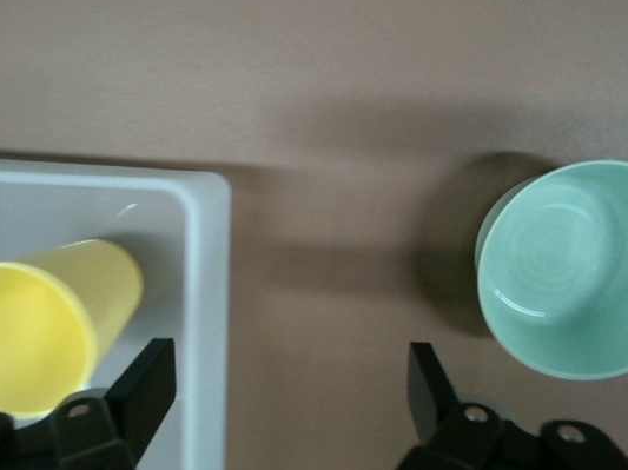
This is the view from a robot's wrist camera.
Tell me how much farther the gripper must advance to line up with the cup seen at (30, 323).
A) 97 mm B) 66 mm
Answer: A) 97 mm
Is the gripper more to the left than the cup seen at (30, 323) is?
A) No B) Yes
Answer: A) No
